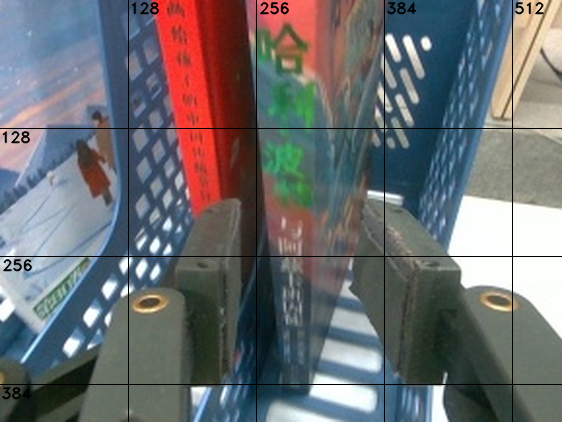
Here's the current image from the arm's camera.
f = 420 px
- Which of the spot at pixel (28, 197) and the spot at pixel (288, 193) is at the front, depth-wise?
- the spot at pixel (288, 193)
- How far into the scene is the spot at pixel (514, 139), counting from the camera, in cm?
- About 146.2 cm from the camera.
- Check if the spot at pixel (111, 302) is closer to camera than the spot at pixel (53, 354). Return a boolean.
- False
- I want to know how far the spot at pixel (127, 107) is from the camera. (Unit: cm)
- About 21.5 cm.
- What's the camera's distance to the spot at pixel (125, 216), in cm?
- 23.2 cm or so.
